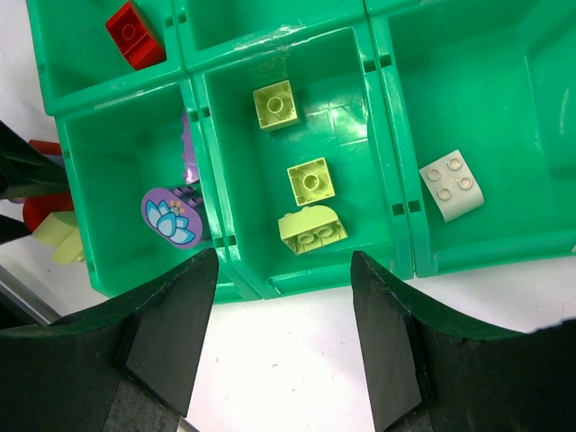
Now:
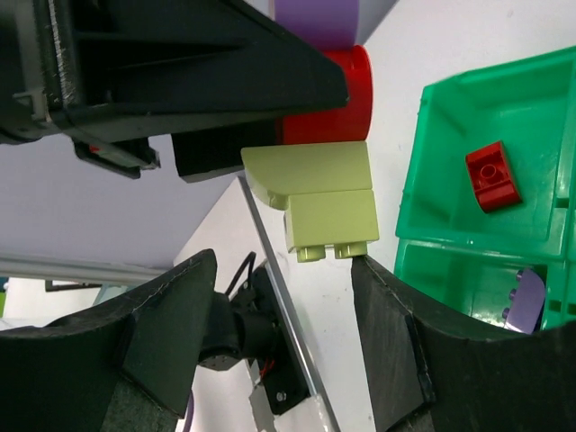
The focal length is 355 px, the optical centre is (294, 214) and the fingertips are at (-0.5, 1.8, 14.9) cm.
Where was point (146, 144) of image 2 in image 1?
out of view
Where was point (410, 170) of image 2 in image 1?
[34, 36]
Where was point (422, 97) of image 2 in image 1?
out of view
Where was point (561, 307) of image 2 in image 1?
[198, 115]
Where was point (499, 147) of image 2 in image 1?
[131, 5]
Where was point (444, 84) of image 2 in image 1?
out of view
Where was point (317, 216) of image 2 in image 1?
out of view
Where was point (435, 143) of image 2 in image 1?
[56, 6]
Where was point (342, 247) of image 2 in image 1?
out of view
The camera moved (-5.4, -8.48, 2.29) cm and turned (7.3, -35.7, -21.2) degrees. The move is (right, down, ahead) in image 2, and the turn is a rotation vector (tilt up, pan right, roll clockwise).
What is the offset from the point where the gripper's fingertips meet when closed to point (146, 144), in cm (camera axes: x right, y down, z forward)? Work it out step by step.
In image 1: out of view, so can't triangulate
Depth ≈ 14.5 cm
Right of the camera = (x - centre x) × depth / focal length = (146 - 294) × 14.5 / 355 = -6.0 cm
Down from the camera = (y - centre y) × depth / focal length = (144 - 214) × 14.5 / 355 = -2.9 cm
From the fingertips = (right, down, depth) - fingertips = (-6.0, -2.9, 14.5) - (-0.5, 1.8, 14.9) = (-5.5, -4.7, -0.4) cm
Between the fingers? no
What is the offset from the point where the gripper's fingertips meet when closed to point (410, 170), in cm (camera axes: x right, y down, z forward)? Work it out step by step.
In image 1: (34, 36)
Lens distortion: small
With the camera's turn undone = (34, 36) rotated by (-7.3, 35.7, 21.2) degrees = (347, 83)
Shift in y = 83 - 170 = -87 px
Pixels from centre = 83 - 214 = -131 px
Depth = (focal length × move down - pixels from centre × move ahead) / shift = (355 × (-8.48) - (-131) × 2.29) / (-87) = (-3010.4 - (-299.99)) / (-87) = -2710.41 / (-87) = 31.2 cm
Right of the camera = (x - centre x) × depth / focal length = (410 - 294) × 31.2 / 355 = 10.2 cm
Down from the camera = (y - centre y) × depth / focal length = (170 - 214) × 31.2 / 355 = -3.9 cm
From the fingertips = (right, down, depth) - fingertips = (10.2, -3.9, 31.2) - (-0.5, 1.8, 14.9) = (10.7, -5.7, 16.3) cm
Between the fingers? no
